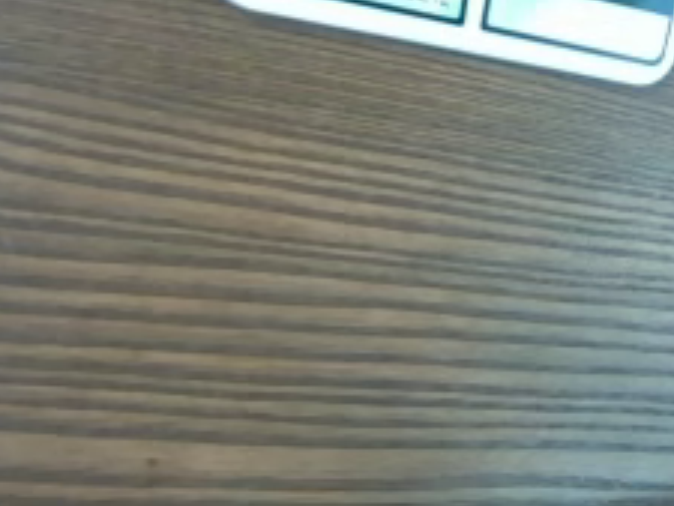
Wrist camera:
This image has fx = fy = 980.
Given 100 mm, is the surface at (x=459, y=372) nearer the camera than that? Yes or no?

no

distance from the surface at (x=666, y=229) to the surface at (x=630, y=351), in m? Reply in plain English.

The estimated distance from the surface at (x=630, y=351) to the surface at (x=666, y=229) is 0.047 m.

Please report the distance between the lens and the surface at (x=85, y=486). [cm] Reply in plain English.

The depth of the surface at (x=85, y=486) is 29.6 cm.

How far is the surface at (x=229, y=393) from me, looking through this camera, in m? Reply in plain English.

From the lens, the surface at (x=229, y=393) is about 0.303 m away.

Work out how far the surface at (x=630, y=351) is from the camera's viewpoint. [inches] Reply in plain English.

From where the picture was taken, the surface at (x=630, y=351) is about 13.5 in away.

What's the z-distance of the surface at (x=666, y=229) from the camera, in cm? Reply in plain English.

The camera sees the surface at (x=666, y=229) at a depth of 33.9 cm.

